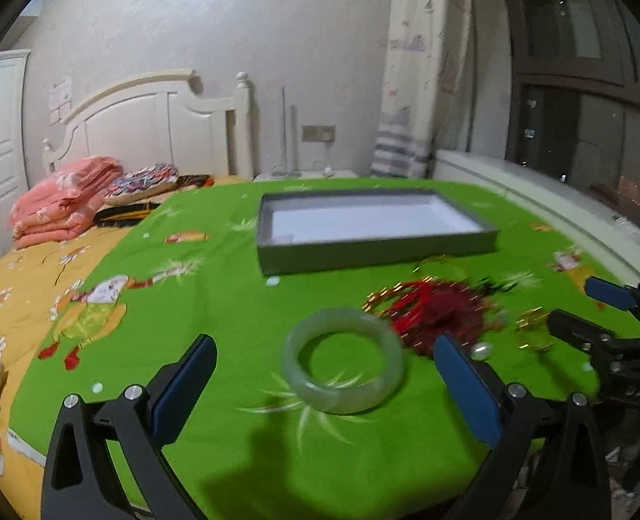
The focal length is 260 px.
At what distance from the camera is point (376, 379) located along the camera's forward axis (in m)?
0.134

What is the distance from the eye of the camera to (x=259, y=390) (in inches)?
5.67

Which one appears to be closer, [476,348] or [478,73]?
[476,348]

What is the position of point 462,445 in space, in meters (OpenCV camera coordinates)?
(0.079, 0.103, 0.103)

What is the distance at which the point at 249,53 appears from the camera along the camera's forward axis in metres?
0.975

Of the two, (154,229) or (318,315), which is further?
(154,229)

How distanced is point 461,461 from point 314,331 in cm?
13.0

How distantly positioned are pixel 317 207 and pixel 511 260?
0.285 meters

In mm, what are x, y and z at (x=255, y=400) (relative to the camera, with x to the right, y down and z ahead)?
(-39, 83, 138)

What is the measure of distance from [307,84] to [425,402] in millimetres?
1374

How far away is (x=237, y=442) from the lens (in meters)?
0.112

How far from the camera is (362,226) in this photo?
0.342m

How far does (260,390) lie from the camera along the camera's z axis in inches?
5.67

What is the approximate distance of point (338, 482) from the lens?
95mm

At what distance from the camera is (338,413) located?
0.129 m

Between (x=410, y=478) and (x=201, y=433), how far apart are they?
4.53 inches

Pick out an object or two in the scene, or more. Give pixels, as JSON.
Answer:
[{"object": "jade bangle", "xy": [343, 361]}]

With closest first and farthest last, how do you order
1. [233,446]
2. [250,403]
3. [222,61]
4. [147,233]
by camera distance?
[233,446], [250,403], [147,233], [222,61]
